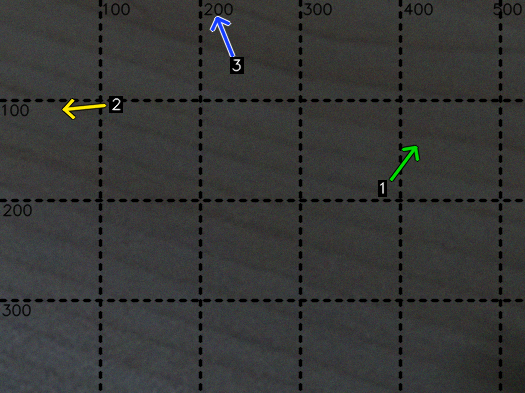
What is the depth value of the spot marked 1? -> 12.1cm
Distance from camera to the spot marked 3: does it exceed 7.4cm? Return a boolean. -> true
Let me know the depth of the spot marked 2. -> 11.5cm
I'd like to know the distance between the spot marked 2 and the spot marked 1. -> 5.4cm
